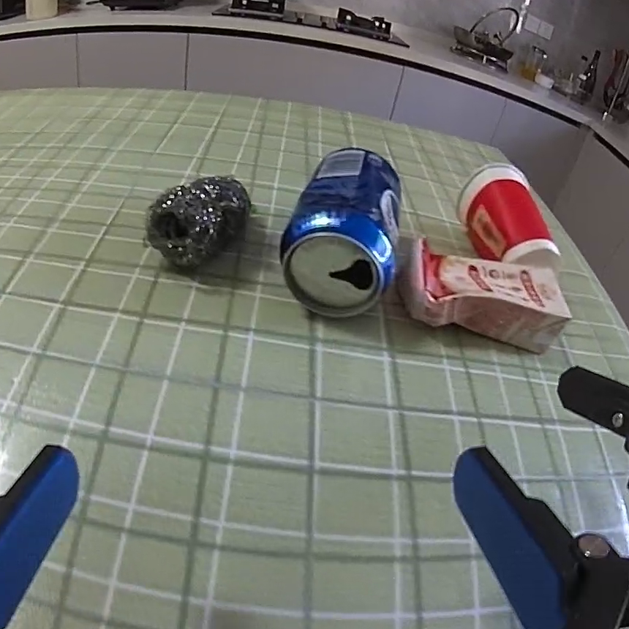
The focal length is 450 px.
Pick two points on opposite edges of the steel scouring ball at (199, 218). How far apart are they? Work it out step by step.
True span ≈ 4.8 cm
Opposite edges: (174, 186), (224, 250)
Apparent span = sqrt((224 - 174)^2 + (250 - 186)^2) = 81 px
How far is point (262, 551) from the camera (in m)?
0.158
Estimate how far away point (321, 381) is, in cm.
21.9
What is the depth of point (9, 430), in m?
0.176
